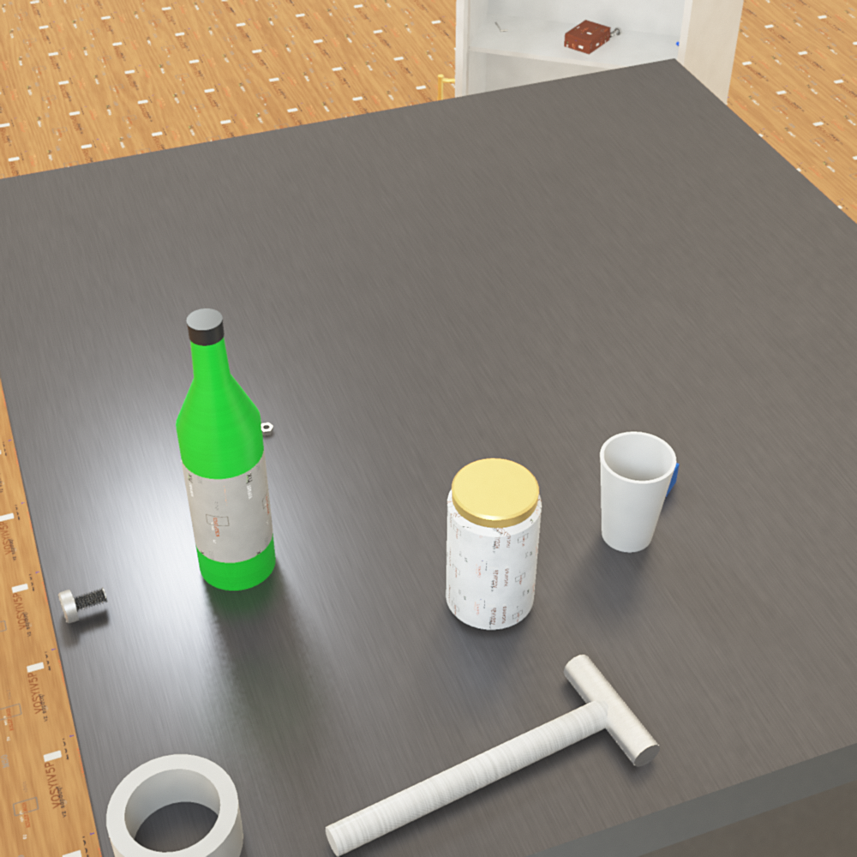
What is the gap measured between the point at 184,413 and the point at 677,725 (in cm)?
51.6

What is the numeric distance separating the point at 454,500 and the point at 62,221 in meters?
0.856

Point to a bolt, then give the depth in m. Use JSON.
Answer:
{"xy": [80, 602], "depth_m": 1.267}

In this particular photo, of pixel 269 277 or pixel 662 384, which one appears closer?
pixel 662 384

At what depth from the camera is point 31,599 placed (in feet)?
8.161

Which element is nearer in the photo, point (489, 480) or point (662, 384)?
point (489, 480)

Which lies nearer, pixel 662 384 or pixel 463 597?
pixel 463 597

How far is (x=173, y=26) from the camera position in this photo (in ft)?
13.979

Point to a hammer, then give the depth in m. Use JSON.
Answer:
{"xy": [506, 759], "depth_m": 1.134}

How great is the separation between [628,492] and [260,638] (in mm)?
374

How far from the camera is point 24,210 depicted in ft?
5.924

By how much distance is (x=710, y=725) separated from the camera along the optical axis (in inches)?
46.80

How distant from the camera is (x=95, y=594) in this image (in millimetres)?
1274

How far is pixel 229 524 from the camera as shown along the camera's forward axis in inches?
48.96

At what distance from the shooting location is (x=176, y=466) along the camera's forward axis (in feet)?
4.706

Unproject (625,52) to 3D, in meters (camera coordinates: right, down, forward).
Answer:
(0.418, -0.798, 2.852)

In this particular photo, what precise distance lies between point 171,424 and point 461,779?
1.851ft

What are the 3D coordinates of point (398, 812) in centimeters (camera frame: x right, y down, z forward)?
(-2.4, 31.4, 109.6)

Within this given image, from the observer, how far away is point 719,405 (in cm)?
151.1
